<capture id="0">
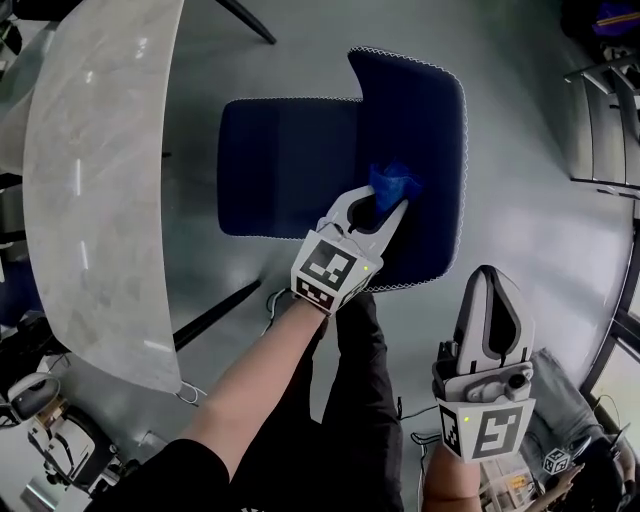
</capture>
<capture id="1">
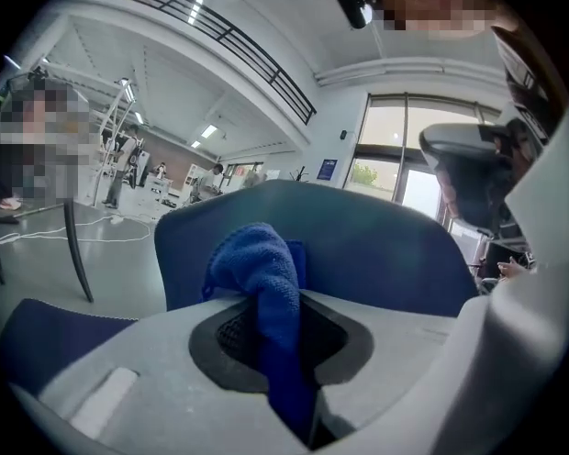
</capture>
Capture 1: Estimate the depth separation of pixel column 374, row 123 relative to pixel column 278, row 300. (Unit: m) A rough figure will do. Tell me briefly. Estimated 2.2 m.
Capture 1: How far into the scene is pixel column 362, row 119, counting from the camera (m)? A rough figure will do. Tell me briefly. Close to 2.4 m.
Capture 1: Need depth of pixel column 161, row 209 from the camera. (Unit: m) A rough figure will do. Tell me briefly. 3.1 m from the camera.
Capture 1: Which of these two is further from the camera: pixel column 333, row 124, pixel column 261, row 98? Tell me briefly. pixel column 333, row 124
